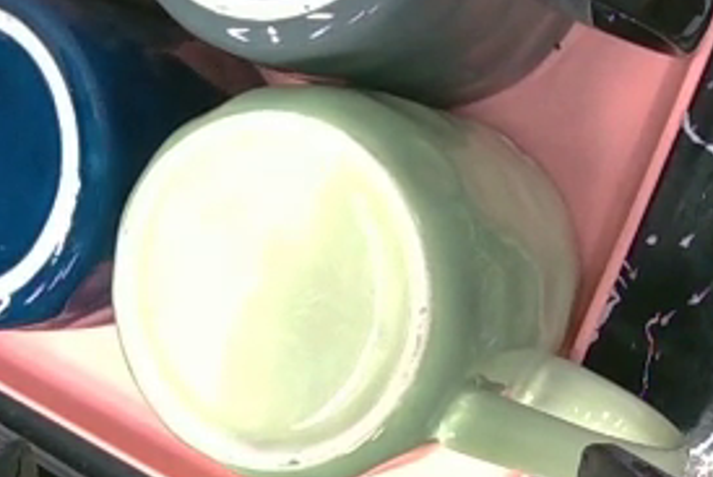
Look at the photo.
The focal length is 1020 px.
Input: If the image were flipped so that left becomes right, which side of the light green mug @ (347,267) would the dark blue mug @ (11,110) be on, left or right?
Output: Right
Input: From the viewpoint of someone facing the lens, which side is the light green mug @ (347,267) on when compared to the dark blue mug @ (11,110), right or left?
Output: Left
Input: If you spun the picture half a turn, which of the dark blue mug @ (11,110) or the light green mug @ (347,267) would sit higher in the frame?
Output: The light green mug
